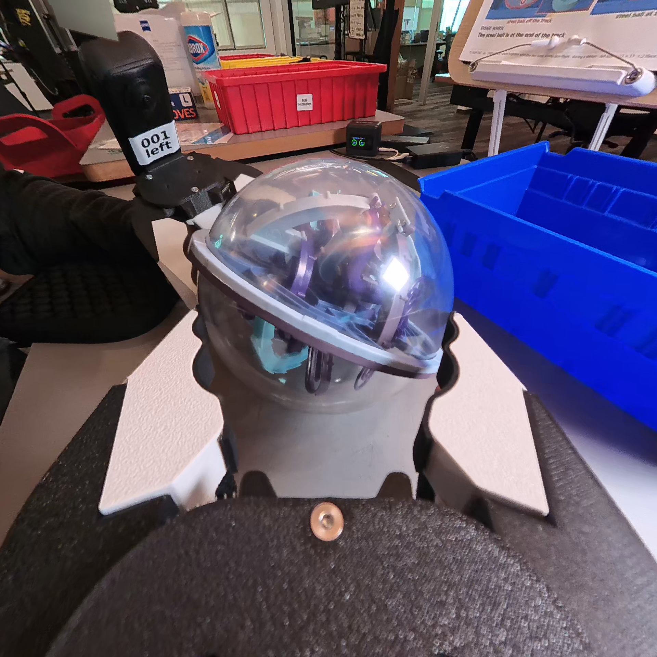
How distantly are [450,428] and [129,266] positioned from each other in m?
0.384

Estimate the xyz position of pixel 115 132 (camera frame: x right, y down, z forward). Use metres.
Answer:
(-0.160, -0.148, 0.207)

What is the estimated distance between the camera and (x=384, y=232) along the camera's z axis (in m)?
0.119

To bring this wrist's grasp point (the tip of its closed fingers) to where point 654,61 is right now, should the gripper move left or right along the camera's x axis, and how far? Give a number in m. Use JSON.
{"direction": "right", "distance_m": 0.309}

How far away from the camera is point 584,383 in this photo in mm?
221

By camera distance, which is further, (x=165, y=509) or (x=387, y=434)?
(x=387, y=434)

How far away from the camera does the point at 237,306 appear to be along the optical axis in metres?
0.123

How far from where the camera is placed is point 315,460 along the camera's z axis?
189 millimetres

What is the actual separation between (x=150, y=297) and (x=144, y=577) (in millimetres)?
301

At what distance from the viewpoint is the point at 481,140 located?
3141 millimetres

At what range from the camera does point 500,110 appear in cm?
42.1

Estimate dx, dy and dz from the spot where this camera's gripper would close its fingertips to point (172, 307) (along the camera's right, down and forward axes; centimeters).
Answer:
(-17.0, -0.8, 14.7)

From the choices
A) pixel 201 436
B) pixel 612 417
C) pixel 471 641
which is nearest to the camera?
pixel 471 641

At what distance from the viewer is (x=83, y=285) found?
0.303 meters

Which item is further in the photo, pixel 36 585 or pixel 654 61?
pixel 654 61

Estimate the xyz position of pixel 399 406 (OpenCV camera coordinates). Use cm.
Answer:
(5.5, 6.0, 21.4)

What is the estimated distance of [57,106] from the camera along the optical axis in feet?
3.261

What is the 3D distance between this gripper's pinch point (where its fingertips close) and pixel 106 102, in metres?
0.199

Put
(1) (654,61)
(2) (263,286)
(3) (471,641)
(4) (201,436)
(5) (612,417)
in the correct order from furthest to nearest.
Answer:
1. (1) (654,61)
2. (5) (612,417)
3. (2) (263,286)
4. (4) (201,436)
5. (3) (471,641)

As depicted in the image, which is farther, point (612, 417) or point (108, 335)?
point (108, 335)

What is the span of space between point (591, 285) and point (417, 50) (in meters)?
6.816

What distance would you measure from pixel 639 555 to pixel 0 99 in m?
1.603

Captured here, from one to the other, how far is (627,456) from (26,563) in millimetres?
289

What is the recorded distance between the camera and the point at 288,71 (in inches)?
31.46

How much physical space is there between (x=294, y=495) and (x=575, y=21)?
1.800 feet

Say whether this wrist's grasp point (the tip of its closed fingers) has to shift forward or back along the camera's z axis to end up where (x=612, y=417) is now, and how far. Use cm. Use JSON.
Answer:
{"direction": "forward", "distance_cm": 5.0}

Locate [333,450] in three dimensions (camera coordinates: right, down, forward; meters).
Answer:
(0.003, 0.086, 0.193)
